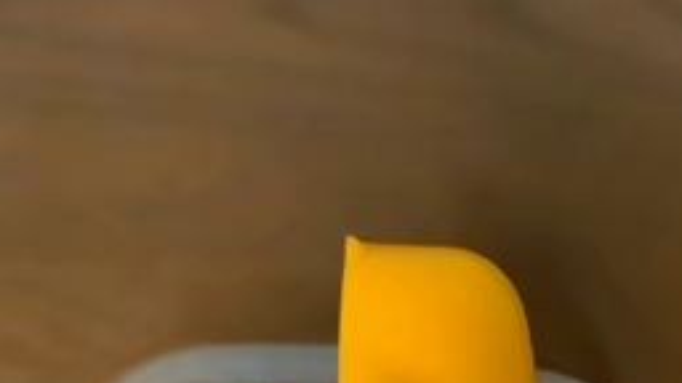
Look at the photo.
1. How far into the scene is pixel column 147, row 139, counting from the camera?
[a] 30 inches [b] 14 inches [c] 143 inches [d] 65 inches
b
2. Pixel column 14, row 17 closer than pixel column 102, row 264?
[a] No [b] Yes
a
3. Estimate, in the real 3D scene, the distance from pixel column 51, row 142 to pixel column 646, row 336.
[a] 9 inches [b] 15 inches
a
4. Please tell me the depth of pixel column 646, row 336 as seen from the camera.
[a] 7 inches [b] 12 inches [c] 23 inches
b
